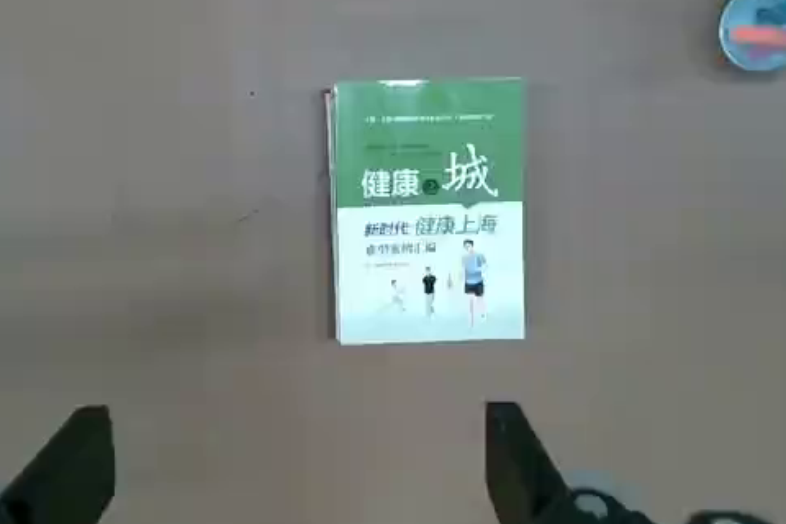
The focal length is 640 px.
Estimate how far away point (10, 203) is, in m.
0.594
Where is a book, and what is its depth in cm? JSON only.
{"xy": [426, 153], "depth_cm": 57.1}
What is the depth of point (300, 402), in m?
0.624
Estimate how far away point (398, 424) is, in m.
0.632
